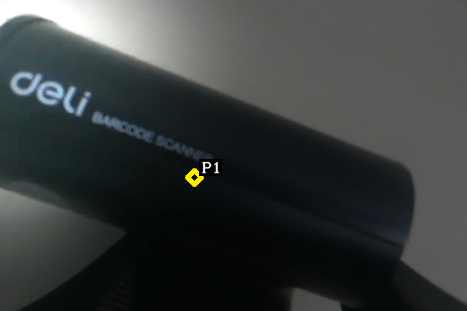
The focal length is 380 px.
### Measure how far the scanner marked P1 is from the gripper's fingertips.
50 mm.

